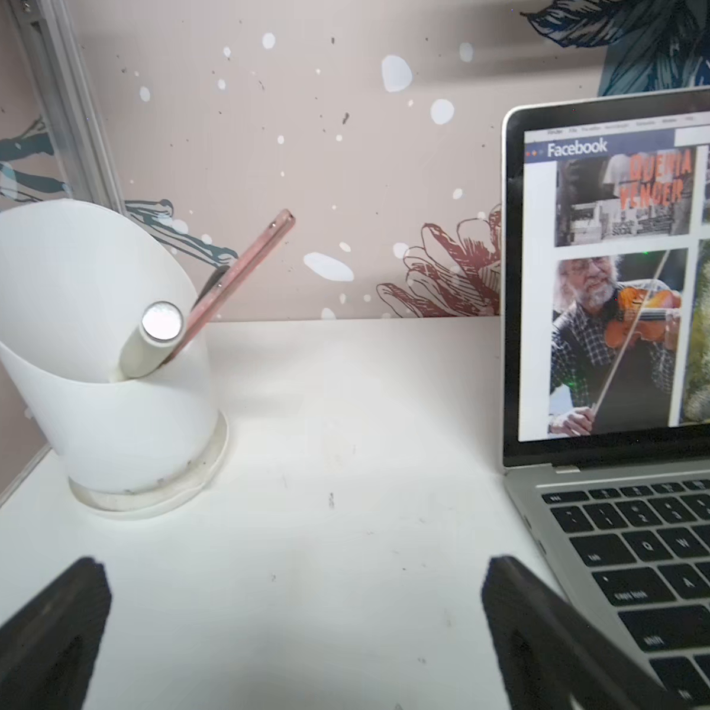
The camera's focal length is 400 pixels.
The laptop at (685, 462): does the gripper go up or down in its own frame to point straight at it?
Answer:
down
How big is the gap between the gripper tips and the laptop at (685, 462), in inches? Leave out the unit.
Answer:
11.8
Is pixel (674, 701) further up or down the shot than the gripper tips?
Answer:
down
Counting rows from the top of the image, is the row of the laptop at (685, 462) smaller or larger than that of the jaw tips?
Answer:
smaller
